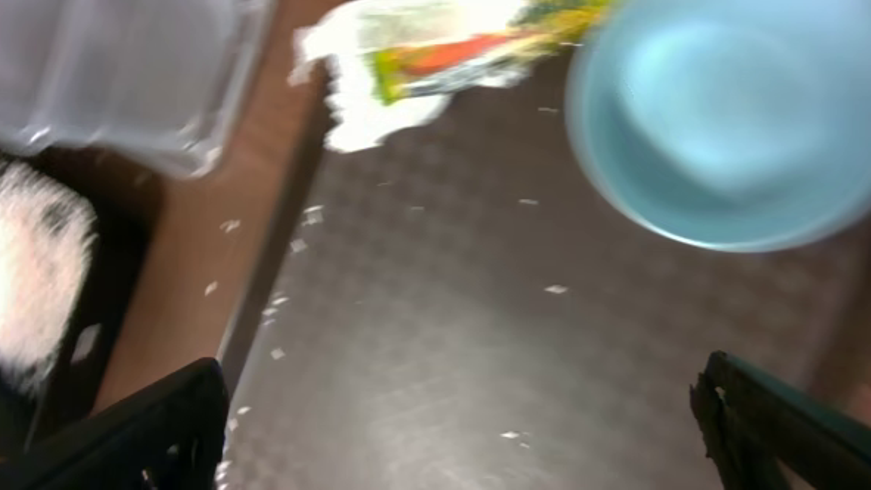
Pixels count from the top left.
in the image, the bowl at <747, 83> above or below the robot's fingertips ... above
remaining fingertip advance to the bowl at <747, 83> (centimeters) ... 15.5
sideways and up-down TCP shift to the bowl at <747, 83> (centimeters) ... right 13.5, then up 3.8
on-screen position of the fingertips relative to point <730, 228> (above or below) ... below
